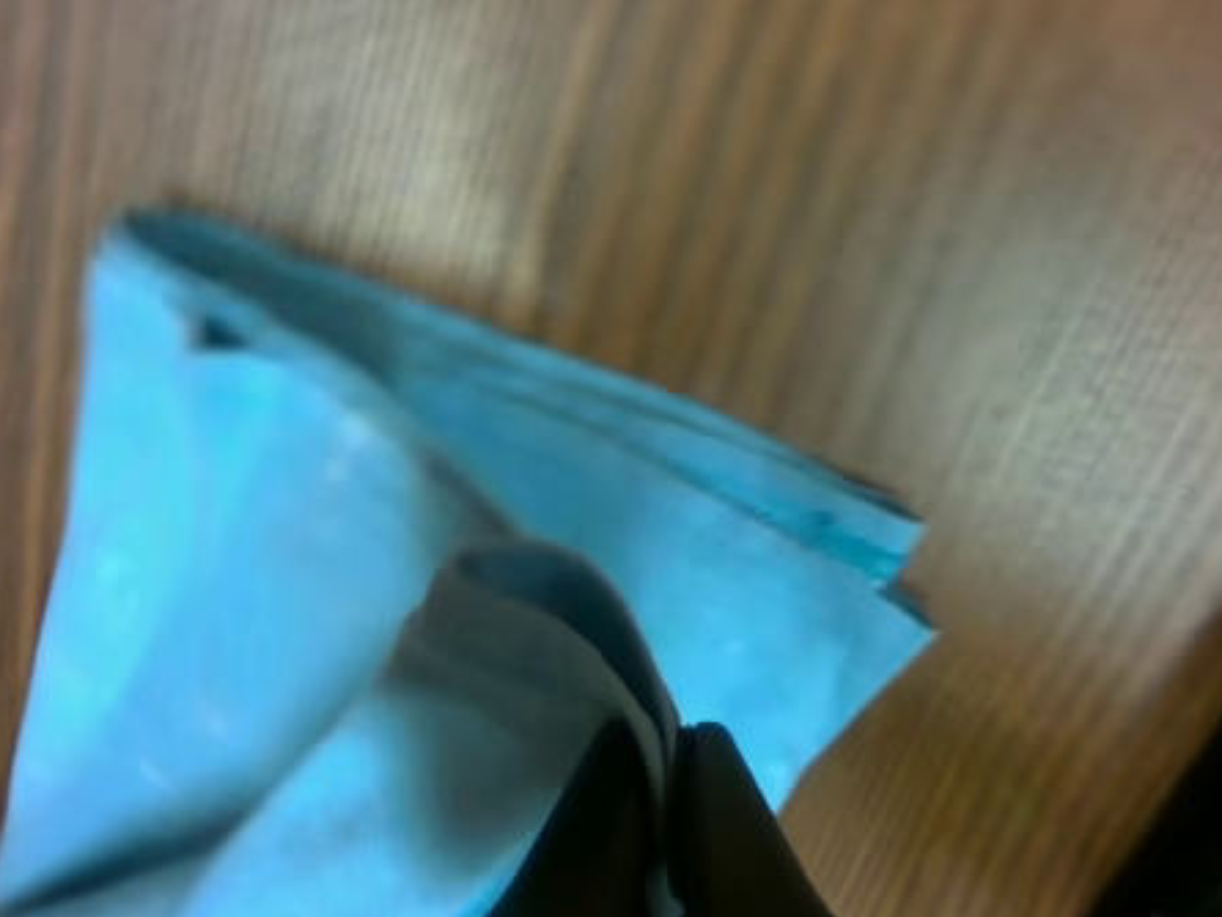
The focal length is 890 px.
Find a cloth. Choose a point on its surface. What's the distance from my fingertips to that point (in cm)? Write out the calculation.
Where the fingertips would meet: at (657, 771), depth ≈ 9.5 cm
Cloth: at (303, 407), depth ≈ 18.5 cm
Forward = object depth - fingertip depth = 18.5 - 9.5 = 9.0 cm
Right of the fingertips ≈ -7.4 cm
Down from the fingertips ≈ -4.3 cm
Total distance = sqrt(forward^2 + right^2 + down^2) = sqrt(9.0^2 + (-7.4)^2 + (-4.3)^2) = 12.4 cm
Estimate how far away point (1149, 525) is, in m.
0.202
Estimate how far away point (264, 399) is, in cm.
18.4
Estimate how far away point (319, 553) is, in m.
0.196
